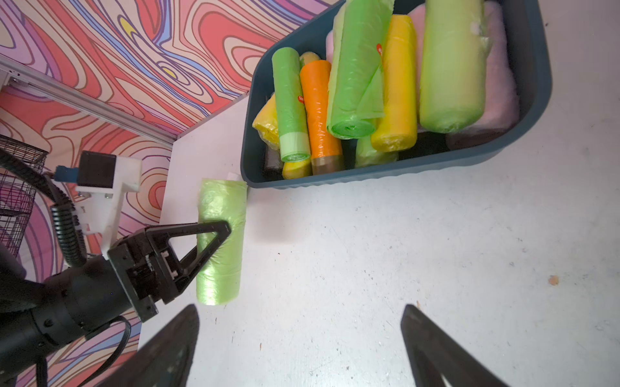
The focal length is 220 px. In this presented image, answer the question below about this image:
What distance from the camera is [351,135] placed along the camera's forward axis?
24.5 centimetres

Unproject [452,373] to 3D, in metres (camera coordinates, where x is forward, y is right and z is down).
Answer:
(0.066, 0.047, 0.051)

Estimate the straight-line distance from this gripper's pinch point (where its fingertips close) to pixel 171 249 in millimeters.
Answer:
185

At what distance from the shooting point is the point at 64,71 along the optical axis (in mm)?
532

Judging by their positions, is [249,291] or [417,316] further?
[249,291]

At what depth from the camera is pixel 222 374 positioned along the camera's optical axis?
37.9cm

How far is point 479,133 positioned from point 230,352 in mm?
462

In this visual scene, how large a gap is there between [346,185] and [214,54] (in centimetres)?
41.4

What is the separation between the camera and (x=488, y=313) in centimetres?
20.5

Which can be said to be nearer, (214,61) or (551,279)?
(551,279)

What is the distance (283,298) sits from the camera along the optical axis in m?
0.342

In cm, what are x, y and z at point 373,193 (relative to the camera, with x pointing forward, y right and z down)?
(29.6, 10.1, 0.0)

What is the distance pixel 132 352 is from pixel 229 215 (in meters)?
0.627

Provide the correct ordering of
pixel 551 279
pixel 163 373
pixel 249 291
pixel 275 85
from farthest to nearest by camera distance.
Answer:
pixel 249 291 → pixel 275 85 → pixel 551 279 → pixel 163 373

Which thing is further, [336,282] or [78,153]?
[78,153]

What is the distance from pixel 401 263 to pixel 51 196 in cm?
33.9

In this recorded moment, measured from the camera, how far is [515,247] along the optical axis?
0.670 ft

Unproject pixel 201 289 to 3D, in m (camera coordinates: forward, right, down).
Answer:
(0.256, -0.114, 0.106)

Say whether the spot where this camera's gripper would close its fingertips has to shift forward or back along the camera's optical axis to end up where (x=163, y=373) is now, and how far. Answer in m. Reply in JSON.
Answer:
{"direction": "back", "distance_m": 0.024}

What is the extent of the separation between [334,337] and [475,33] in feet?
1.105

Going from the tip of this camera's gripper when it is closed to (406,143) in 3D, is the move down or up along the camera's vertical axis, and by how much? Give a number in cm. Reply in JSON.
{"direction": "up", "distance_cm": 9.9}

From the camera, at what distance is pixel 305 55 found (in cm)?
36.7

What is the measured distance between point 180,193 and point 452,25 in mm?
668

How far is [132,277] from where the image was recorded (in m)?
0.194

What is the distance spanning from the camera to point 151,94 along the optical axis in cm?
59.5

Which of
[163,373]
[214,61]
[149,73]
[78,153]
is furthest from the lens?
[78,153]

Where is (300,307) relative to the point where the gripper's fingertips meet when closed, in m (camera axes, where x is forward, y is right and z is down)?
(0.227, 0.001, 0.108)
